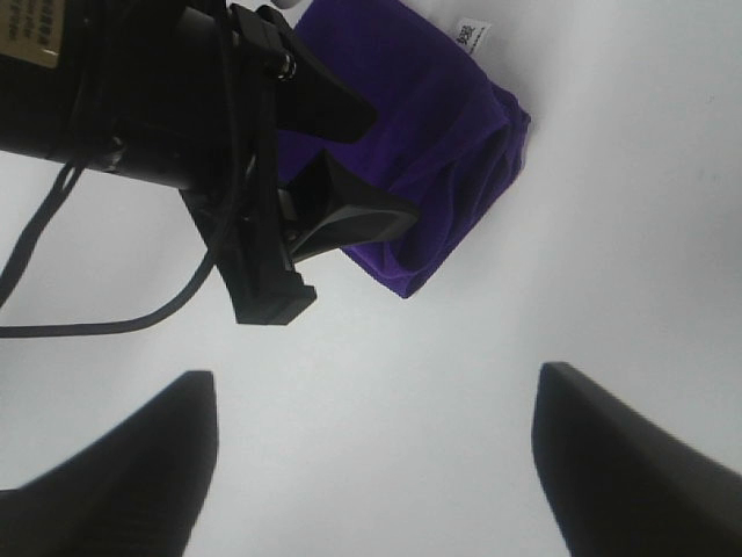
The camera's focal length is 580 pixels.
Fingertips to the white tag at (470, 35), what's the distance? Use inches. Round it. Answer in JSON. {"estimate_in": 11}
